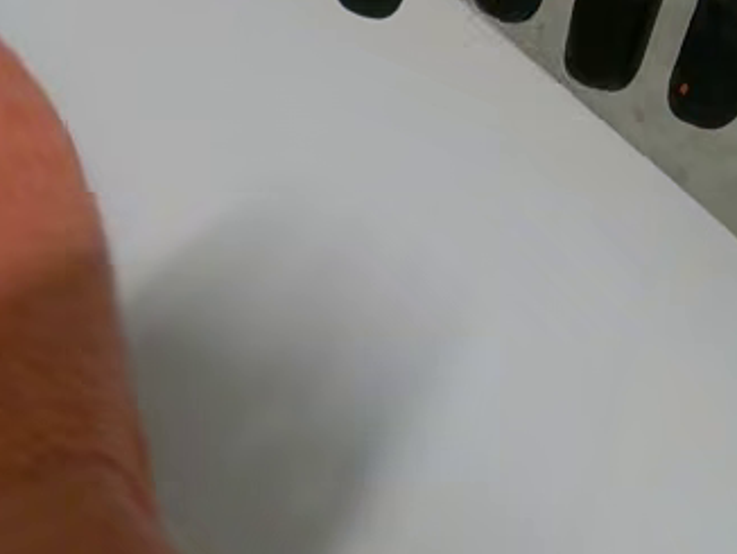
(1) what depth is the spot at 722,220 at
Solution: 66.5 centimeters
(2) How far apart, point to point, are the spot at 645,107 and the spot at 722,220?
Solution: 10.3 centimeters
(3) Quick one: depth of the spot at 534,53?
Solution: 65.4 centimeters
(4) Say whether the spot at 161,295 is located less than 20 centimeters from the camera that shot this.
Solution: no
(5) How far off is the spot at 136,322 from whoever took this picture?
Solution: 27.9 centimeters
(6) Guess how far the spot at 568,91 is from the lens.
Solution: 64.7 centimeters
